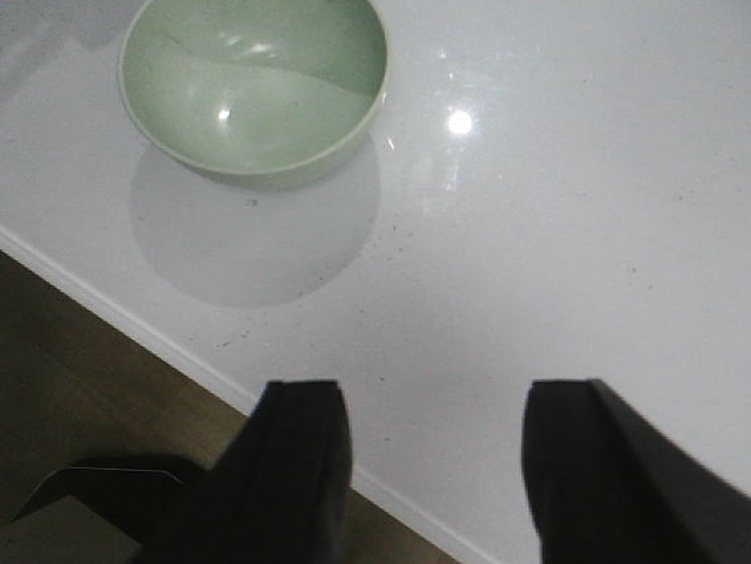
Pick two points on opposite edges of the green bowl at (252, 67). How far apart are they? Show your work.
Real span ≈ 12.9 cm
Edge pixels: (122, 48), (384, 84)
Span in the image = √((384 − 122)² + (84 − 48)²) = 264 px
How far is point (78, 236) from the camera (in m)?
0.350
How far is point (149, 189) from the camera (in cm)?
36.1
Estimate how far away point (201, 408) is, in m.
1.070
